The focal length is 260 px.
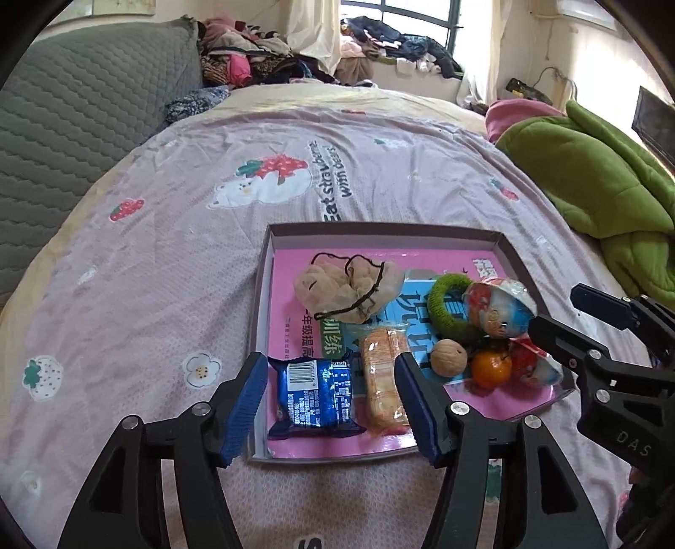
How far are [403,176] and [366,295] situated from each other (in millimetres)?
316

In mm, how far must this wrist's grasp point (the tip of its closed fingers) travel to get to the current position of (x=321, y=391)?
55

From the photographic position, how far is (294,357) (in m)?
0.211

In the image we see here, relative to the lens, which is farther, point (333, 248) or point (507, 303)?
point (333, 248)

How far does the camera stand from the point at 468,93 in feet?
6.084

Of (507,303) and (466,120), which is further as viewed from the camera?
(466,120)

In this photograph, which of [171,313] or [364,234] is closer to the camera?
[171,313]

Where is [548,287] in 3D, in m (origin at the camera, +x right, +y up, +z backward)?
(0.306, 0.003, -0.278)

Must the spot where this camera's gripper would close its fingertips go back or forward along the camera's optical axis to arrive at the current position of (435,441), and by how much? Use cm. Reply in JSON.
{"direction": "back", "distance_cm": 6.4}

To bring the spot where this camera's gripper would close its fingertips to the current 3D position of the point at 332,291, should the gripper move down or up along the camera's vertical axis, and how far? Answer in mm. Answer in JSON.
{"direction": "up", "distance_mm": 33}

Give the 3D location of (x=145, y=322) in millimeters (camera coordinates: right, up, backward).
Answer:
(-188, -33, -210)

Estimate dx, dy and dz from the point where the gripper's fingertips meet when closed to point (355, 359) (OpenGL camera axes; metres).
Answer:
(0.018, -0.022, -0.080)

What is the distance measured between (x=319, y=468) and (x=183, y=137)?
0.723m

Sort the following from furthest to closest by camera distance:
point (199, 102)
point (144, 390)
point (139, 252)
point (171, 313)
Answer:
point (199, 102), point (139, 252), point (171, 313), point (144, 390)

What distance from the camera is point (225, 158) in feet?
1.347

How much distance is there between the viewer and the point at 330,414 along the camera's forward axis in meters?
0.162

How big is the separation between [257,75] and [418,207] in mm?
1527

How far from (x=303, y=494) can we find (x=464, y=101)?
10.150 ft

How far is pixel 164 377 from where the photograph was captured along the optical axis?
180 millimetres

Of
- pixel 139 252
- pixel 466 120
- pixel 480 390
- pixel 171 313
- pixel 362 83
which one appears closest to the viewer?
pixel 480 390

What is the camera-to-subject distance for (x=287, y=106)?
729mm

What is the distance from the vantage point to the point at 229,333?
21.6cm

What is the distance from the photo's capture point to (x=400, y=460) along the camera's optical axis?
0.524ft

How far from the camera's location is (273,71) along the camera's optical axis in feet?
3.812

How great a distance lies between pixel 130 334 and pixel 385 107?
103.2cm

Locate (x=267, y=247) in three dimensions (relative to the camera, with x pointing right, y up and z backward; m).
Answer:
(-0.067, 0.043, -0.257)

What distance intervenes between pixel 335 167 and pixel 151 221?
0.304 meters
